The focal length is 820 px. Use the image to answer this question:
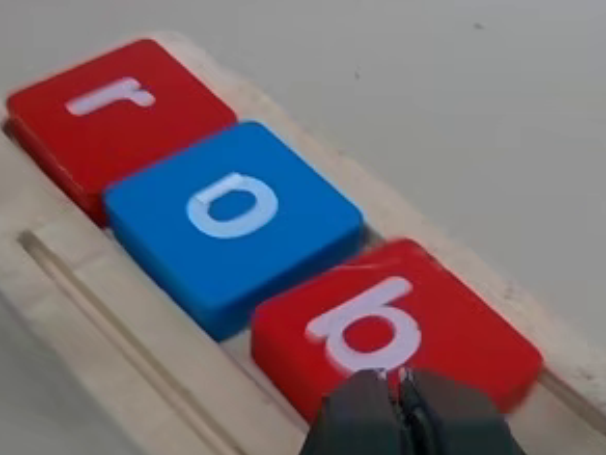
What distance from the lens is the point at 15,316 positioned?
12.9 cm

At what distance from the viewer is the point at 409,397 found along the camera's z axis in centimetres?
9.1

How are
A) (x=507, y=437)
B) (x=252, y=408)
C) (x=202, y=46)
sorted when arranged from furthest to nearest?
(x=202, y=46)
(x=252, y=408)
(x=507, y=437)

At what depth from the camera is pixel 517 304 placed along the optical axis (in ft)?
0.399

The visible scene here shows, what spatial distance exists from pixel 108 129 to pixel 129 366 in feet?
0.138

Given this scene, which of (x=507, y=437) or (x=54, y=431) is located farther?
(x=54, y=431)

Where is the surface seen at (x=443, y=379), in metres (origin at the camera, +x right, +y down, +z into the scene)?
(0.016, 0.018, 0.095)

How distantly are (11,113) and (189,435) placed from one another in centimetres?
6.4

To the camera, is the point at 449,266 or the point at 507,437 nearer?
the point at 507,437

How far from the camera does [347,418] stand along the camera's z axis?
80 mm

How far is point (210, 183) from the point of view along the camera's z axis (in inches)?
4.93

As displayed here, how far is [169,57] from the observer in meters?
0.147

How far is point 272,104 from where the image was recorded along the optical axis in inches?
5.80

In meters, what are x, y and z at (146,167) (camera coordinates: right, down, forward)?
(-0.024, -0.009, 0.128)

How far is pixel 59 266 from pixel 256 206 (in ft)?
0.099

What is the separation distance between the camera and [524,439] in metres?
0.107

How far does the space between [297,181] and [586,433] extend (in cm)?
5.5

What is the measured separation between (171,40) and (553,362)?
91mm

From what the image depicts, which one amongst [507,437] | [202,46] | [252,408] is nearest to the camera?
[507,437]

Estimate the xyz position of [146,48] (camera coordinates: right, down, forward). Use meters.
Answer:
(-0.027, -0.031, 0.148)

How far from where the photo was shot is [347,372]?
0.104 metres

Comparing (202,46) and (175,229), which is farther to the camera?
(202,46)
